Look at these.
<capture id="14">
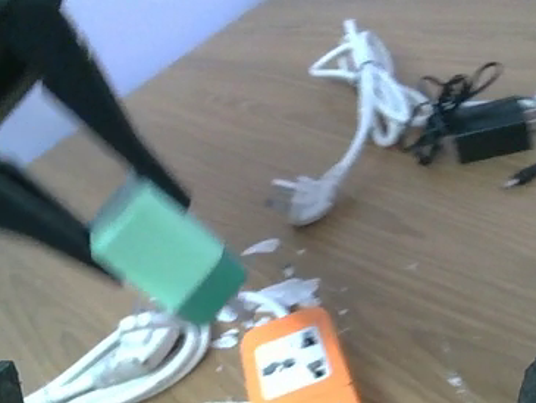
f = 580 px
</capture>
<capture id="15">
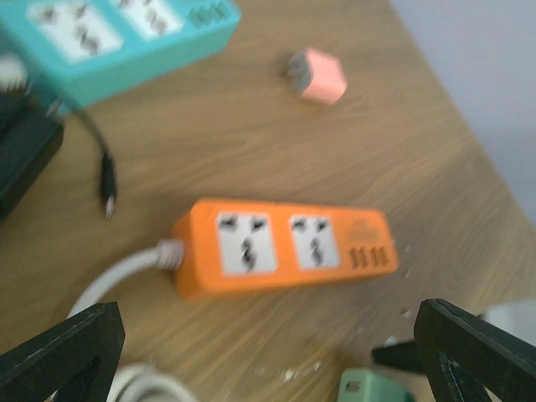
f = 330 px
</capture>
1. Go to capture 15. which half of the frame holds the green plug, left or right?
Right
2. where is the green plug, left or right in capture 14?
Left
